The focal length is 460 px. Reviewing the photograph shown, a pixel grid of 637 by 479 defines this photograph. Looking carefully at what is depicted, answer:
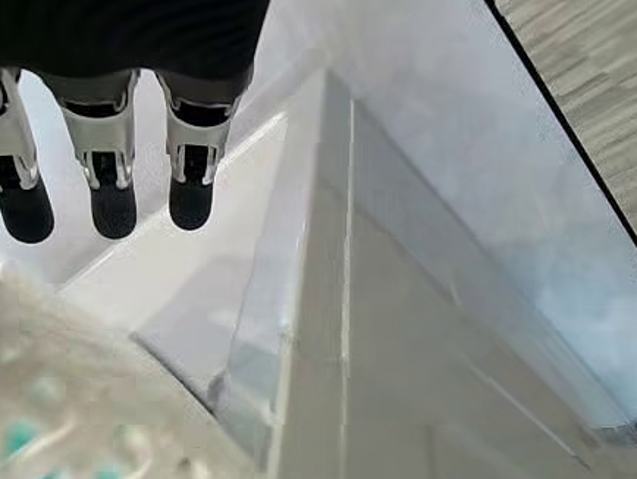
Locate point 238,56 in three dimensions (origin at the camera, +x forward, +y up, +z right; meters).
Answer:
(0.064, 0.026, -0.011)

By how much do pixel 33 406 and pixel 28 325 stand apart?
34 mm

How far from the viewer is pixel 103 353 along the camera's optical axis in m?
0.104

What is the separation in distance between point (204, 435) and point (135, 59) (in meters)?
0.071

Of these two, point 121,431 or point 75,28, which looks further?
point 121,431

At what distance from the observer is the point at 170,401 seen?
98mm

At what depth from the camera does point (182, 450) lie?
0.081m

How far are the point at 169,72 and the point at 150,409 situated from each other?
0.202ft

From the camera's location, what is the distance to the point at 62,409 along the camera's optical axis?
0.070 meters

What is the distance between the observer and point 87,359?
91 millimetres

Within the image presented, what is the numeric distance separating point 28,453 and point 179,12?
6.0cm

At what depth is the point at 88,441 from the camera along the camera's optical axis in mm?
68

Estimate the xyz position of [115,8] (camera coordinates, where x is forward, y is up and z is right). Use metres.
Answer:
(0.051, 0.026, -0.023)

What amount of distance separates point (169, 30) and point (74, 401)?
5.9 cm

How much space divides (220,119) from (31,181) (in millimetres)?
61

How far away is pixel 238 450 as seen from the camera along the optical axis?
107 millimetres

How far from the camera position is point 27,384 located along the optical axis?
69 mm

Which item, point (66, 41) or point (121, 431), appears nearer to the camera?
point (66, 41)

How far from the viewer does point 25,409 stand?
0.065 meters

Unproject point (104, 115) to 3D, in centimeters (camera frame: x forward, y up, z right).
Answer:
(12.2, 3.4, -5.8)
